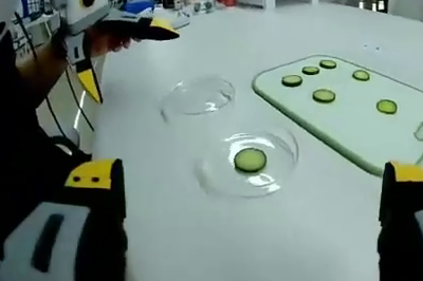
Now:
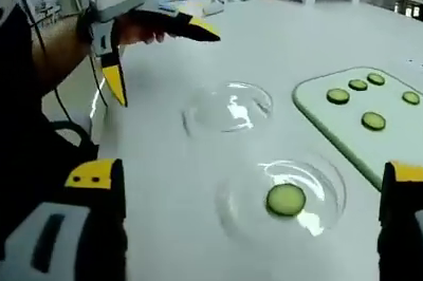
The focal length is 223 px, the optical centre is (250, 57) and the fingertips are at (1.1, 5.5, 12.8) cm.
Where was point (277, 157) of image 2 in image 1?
[240, 131]
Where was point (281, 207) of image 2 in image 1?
[247, 166]
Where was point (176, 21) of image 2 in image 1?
[138, 26]
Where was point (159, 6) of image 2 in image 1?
[122, 15]
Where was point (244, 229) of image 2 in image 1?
[218, 185]
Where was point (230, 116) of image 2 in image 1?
[198, 104]
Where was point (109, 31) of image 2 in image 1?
[80, 42]
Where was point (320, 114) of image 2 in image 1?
[276, 95]
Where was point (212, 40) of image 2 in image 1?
[172, 38]
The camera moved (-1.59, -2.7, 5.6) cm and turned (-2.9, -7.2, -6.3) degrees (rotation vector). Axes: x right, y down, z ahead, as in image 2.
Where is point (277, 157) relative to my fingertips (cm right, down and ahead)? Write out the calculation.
Match in image 1: (240, 131)
Lens distortion: too large to triangulate
Depth ≈ 21.1 cm
Right of the camera ≈ 2.8 cm
Down from the camera ≈ 10.3 cm
From the fingertips = (right, down, depth) - fingertips = (2.8, 10.3, 21.1) - (1.1, 5.5, 12.8) = (1.7, 4.8, 8.3) cm
Would the fingertips close on that exact spot? no
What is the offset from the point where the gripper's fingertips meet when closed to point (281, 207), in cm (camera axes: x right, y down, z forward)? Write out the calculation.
Match in image 1: (247, 166)
Lens distortion: too large to triangulate
Depth ≈ 15.1 cm
Right of the camera ≈ 2.6 cm
Down from the camera ≈ 12.2 cm
From the fingertips = (right, down, depth) - fingertips = (2.6, 12.2, 15.1) - (1.1, 5.5, 12.8) = (1.5, 6.7, 2.3) cm
Would the fingertips close on that exact spot? no
